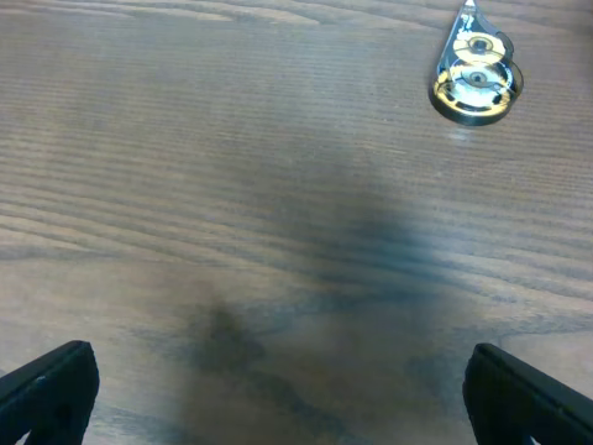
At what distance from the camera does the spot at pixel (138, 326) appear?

Approximately 18.1 cm

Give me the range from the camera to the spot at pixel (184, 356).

Approximately 17.5 cm

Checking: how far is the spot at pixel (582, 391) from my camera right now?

Approximately 16.5 cm

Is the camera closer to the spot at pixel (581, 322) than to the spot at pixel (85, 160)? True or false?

True

